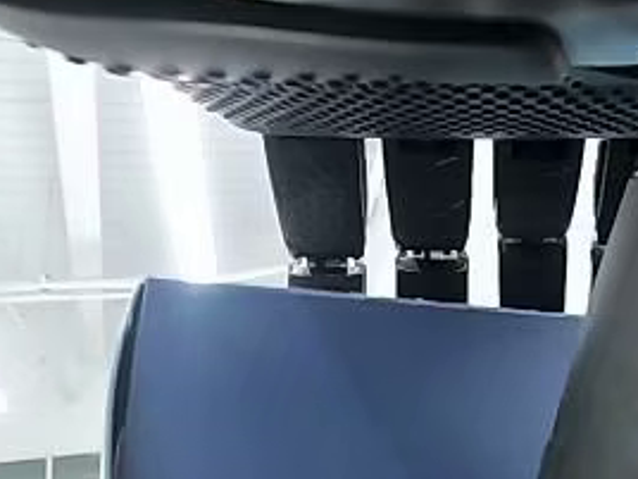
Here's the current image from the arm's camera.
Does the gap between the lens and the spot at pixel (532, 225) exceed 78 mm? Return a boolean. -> True
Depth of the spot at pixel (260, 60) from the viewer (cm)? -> Around 6.6 cm.
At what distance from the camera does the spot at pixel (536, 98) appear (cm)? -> Close to 7.9 cm.
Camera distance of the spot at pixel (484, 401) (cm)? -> The depth is 9.6 cm.
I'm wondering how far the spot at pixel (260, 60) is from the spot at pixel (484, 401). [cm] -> About 5.5 cm, straight-line.
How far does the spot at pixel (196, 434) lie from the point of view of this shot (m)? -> It's 0.092 m away.
